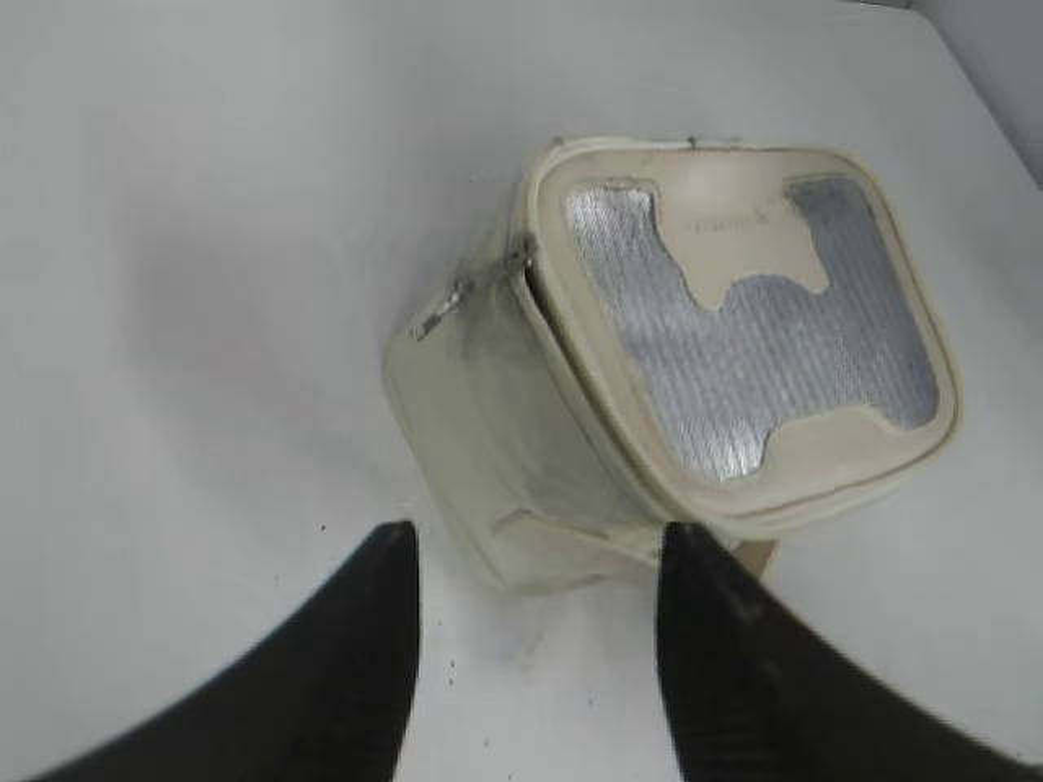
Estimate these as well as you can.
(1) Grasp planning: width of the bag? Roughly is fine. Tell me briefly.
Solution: Approximately 15 centimeters.
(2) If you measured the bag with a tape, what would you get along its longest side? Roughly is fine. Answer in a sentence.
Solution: My estimate is 23 centimeters.
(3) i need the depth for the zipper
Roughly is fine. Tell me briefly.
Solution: Maybe 28 centimeters.
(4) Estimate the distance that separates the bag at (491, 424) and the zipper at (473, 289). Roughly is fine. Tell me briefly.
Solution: Roughly 5 centimeters.
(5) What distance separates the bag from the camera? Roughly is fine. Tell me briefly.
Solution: Roughly 29 centimeters from the viewpoint.
